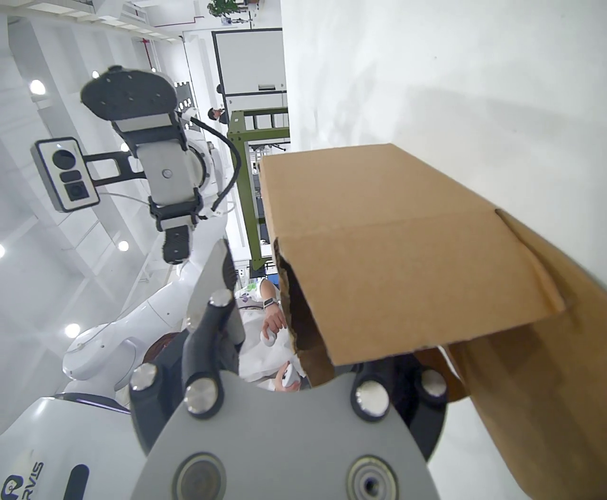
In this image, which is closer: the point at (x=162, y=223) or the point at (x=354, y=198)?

point at (x=354, y=198)

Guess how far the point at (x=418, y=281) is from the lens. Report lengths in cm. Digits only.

6.2

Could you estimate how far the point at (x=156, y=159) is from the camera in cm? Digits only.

19.4

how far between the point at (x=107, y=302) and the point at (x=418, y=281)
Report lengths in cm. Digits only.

572.7

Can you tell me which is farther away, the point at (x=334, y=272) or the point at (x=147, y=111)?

point at (x=147, y=111)

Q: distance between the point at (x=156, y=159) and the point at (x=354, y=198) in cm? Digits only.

18.7

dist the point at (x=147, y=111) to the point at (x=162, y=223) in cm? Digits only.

9.0

